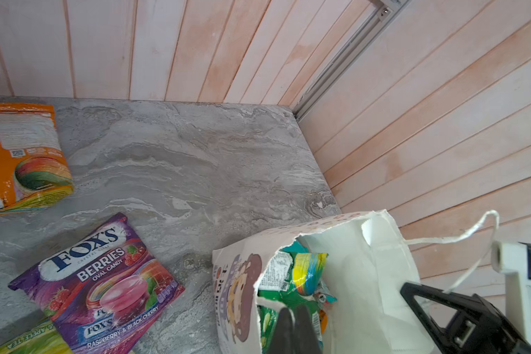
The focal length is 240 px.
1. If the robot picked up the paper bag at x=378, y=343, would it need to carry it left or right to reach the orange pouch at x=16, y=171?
Left
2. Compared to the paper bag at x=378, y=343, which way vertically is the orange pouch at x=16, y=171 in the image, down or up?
Up
